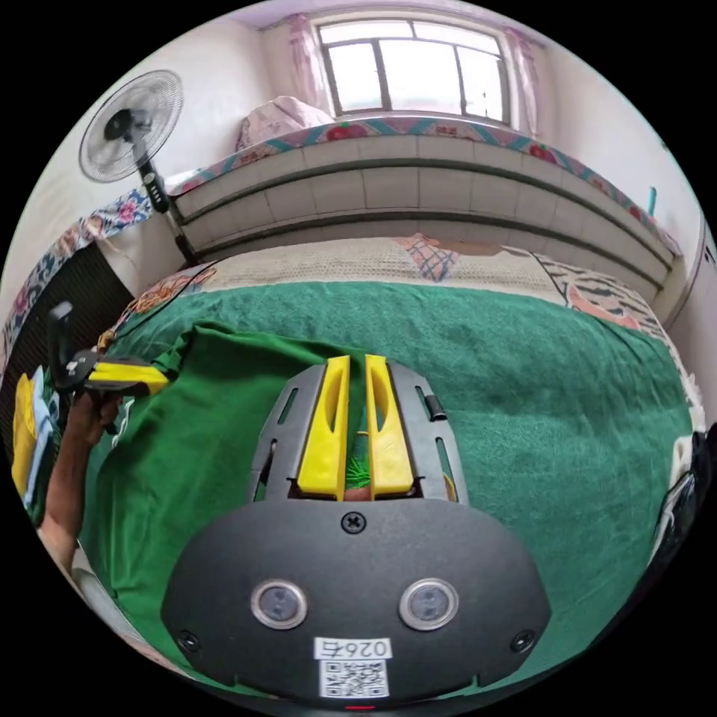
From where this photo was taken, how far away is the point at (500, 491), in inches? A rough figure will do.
7 inches or so.
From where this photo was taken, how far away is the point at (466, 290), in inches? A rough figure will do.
15 inches or so.
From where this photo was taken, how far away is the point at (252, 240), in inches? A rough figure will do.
46 inches or so.
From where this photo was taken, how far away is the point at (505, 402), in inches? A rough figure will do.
10 inches or so.
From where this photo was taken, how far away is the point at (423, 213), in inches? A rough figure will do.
40 inches or so.
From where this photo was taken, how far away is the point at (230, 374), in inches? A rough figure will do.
13 inches or so.
